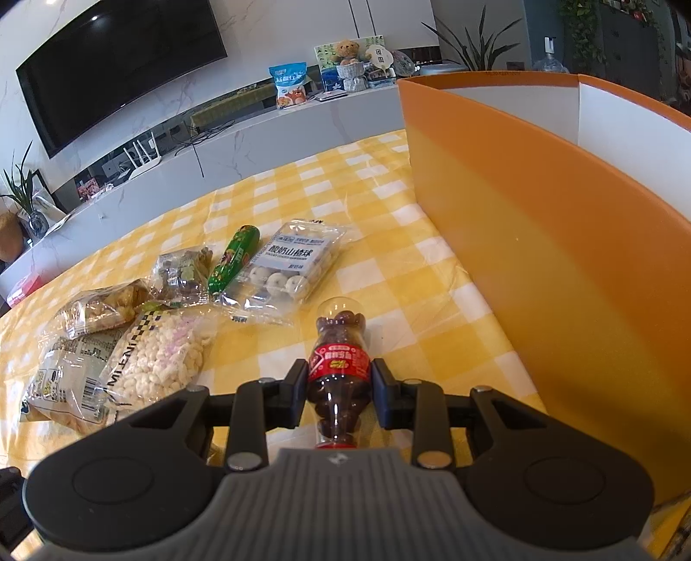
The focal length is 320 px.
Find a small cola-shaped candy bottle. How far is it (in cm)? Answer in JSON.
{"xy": [339, 388], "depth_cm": 11.3}
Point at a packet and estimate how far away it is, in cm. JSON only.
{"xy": [286, 269], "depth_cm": 22.1}
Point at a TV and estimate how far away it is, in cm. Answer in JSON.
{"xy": [106, 74], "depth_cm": 101.6}
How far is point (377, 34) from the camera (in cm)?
132.8
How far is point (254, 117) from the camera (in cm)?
144.7
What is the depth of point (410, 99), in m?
0.20
